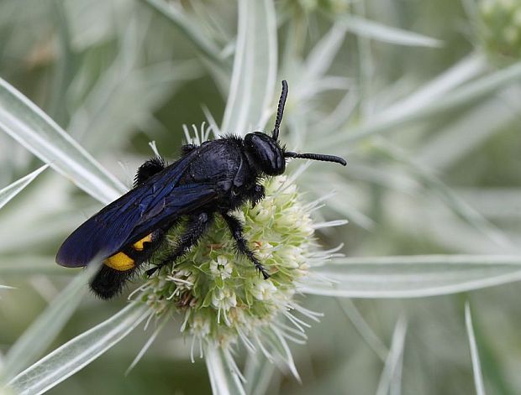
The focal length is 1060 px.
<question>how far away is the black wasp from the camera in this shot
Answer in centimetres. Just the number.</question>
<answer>9.2</answer>
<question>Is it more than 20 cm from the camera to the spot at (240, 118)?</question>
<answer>no</answer>
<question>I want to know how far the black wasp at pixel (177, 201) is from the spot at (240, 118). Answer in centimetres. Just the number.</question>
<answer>1.6</answer>
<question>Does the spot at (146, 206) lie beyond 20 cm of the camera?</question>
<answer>no</answer>
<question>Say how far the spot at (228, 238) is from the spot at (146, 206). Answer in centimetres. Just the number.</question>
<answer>1.1</answer>
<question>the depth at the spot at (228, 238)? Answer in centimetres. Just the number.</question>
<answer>9.7</answer>
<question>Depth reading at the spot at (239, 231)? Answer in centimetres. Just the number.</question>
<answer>9.6</answer>
